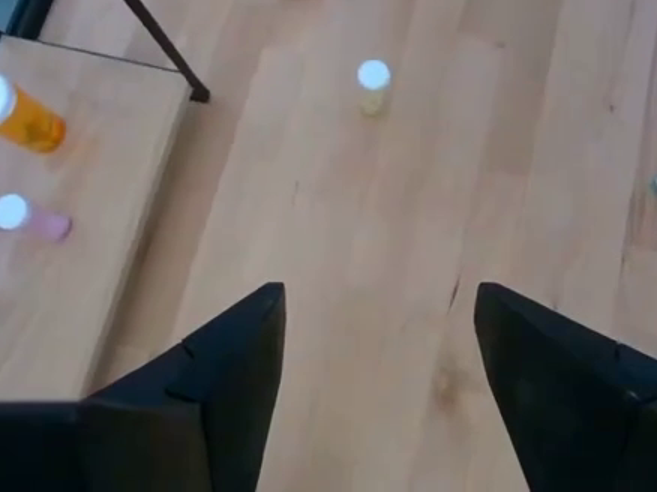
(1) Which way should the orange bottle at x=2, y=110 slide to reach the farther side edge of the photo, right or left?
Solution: right
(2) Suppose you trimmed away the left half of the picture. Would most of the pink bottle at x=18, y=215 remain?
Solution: no
